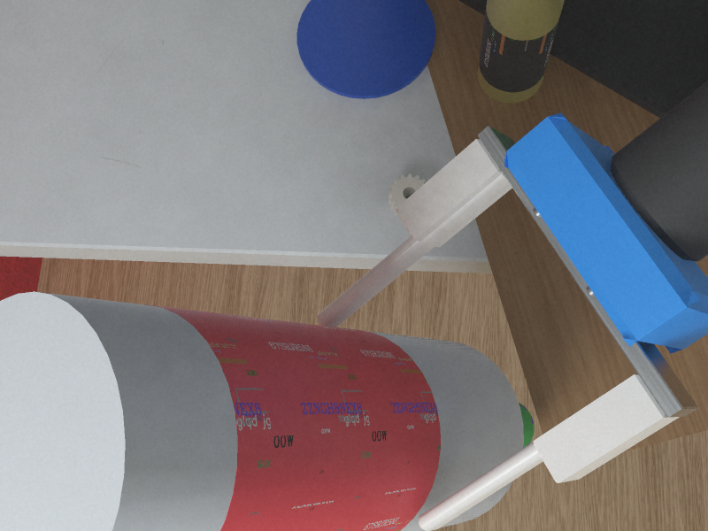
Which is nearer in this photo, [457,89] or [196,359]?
[196,359]

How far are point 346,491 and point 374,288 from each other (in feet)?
0.325

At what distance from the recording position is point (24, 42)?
0.616 meters

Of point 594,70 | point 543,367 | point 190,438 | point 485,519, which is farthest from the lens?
point 485,519

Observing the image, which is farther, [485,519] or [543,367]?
[485,519]

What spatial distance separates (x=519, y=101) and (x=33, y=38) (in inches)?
13.56

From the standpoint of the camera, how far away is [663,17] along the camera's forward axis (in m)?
0.576

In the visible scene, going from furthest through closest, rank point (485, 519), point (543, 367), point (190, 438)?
point (485, 519) > point (543, 367) > point (190, 438)

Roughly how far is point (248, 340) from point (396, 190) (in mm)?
290

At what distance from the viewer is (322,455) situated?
274mm

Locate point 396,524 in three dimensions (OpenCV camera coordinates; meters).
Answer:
(0.016, 0.099, 0.330)

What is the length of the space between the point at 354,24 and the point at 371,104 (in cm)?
6.0

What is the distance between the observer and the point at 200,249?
561mm

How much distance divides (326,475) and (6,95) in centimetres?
44.3

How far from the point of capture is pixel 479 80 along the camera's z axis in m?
0.578

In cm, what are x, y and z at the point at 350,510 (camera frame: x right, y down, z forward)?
(-0.1, 8.3, 29.3)

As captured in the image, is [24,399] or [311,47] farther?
[311,47]

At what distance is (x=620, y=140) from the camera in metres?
0.561

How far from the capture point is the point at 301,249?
1.823 feet

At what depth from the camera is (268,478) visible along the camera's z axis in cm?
25.3

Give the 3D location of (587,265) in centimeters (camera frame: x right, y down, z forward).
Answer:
(7.6, 0.0, 28.3)

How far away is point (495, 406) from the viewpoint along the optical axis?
0.380 meters
